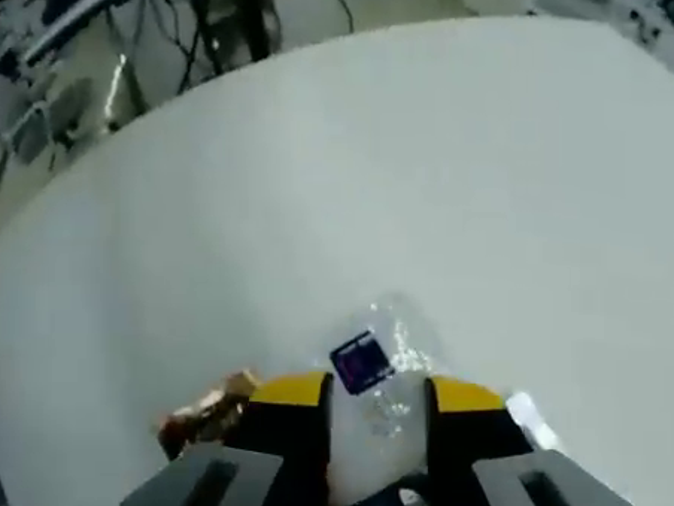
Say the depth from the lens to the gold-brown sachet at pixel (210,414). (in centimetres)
12.1 centimetres.
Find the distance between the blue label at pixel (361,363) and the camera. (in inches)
5.0 inches.
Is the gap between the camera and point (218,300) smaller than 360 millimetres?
Yes.
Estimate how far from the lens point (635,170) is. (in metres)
0.164 metres.
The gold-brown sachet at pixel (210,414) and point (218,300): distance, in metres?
0.055 metres.
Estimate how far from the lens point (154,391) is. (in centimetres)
12.7 centimetres.
